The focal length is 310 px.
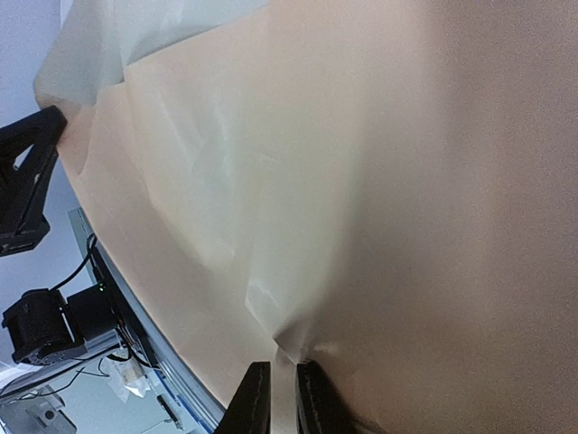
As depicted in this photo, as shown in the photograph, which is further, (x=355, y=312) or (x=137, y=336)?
(x=137, y=336)

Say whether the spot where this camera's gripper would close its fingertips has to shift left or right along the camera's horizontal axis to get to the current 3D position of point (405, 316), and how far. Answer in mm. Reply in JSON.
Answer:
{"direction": "right", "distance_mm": 23}

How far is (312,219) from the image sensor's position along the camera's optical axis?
69 millimetres

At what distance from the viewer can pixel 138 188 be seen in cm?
15.1

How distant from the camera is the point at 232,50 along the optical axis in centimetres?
6.8

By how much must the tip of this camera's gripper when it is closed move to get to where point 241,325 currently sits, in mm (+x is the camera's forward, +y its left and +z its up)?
(19, 18, 10)

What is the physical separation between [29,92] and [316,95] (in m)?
0.478

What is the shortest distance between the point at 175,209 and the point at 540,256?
12.2 cm

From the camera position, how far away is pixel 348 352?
7.4cm

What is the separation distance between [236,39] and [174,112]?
0.144ft

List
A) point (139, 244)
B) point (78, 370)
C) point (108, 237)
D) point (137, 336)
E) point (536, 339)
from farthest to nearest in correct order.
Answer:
point (78, 370) > point (137, 336) > point (108, 237) > point (139, 244) > point (536, 339)

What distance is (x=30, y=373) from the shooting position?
43.5 centimetres

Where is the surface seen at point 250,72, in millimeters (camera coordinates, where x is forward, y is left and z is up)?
(67, 7, 34)

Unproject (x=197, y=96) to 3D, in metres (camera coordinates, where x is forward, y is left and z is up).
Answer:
(0.086, 0.026, 0.036)

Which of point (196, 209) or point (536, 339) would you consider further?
point (196, 209)

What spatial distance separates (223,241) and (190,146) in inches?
1.34

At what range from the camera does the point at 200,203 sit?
4.18 inches

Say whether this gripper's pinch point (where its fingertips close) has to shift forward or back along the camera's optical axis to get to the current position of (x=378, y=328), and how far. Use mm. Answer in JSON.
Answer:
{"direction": "back", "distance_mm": 30}

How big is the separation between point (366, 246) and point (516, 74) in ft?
0.136

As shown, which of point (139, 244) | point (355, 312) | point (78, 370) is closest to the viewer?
point (355, 312)

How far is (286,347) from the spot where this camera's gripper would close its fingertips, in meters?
0.009

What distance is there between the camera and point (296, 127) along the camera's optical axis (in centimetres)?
6.3

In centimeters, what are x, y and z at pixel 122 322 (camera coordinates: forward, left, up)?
(33.5, 19.7, -12.9)

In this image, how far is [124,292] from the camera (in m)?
0.322

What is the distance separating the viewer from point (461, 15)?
0.108 feet

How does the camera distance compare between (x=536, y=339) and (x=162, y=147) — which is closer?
(x=536, y=339)
